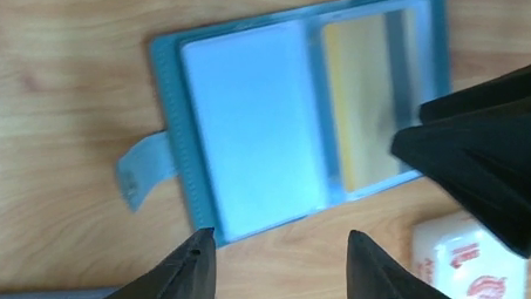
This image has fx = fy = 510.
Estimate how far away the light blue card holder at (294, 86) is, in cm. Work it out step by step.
Real size ≈ 10.0 cm
Edge pixels: (267, 15), (306, 214)
Size in the image = sqrt((306 - 267)^2 + (214 - 15)^2) = 203 px
Depth = focal length * real size / size in the image = 510 * 10.0 / 203 = 25.1 cm
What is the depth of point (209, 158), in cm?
23.4
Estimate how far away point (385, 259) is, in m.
0.12
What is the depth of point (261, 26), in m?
0.23
